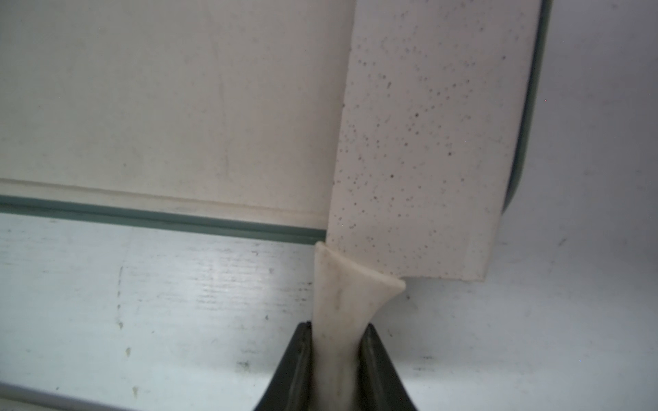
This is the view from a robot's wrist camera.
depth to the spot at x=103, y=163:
0.09 m
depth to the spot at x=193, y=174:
0.09 m
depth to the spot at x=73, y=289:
0.10 m
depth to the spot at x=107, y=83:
0.09 m
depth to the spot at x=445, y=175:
0.08 m
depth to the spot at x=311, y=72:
0.09 m
